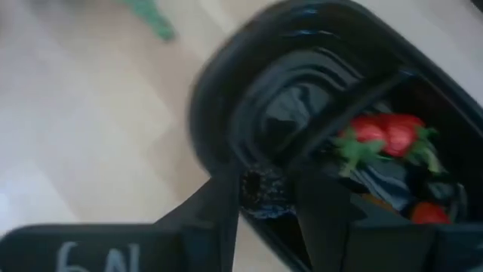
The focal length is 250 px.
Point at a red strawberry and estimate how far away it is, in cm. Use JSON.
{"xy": [428, 212], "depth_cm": 17.6}
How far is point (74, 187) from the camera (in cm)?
22.8
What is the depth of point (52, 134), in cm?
23.0
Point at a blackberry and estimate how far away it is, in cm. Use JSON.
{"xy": [266, 196], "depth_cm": 9.7}
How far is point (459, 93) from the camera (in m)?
0.15
